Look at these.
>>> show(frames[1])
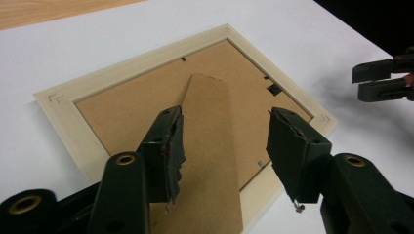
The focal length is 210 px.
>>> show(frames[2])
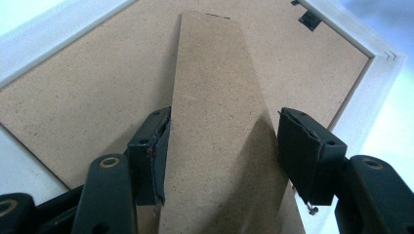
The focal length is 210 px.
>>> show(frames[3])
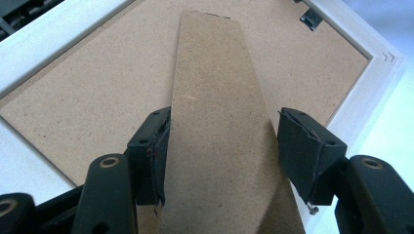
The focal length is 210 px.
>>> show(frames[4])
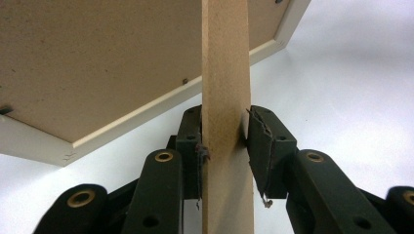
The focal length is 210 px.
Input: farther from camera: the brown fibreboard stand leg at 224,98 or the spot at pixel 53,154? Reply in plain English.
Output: I'd go with the spot at pixel 53,154.
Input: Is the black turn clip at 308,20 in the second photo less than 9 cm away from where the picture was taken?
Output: No.
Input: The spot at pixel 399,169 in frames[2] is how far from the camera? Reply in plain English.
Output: Looks like 15.4 cm.
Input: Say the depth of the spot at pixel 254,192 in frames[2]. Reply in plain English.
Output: 7.9 cm, roughly.
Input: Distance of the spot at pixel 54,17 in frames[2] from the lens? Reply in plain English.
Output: About 14.5 cm from the camera.
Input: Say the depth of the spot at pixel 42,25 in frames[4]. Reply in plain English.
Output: 9.5 cm or so.
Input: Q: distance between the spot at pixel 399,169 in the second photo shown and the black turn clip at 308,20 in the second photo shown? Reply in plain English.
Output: My estimate is 13.5 cm.
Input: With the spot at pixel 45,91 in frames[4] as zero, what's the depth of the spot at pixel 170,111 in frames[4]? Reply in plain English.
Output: Approximately 8.1 cm.
